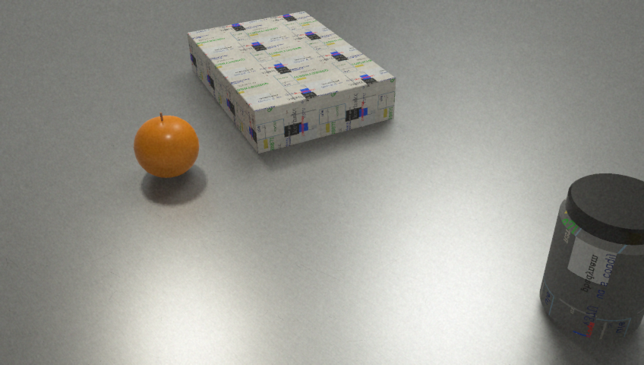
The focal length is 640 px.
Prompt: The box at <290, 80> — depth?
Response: It's about 32 inches away.

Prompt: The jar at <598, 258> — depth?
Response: It's about 19 inches away.

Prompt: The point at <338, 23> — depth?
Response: It's about 45 inches away.

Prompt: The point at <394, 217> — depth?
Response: It's about 27 inches away.

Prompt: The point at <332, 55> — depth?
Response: It's about 35 inches away.

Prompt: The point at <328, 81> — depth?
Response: It's about 32 inches away.

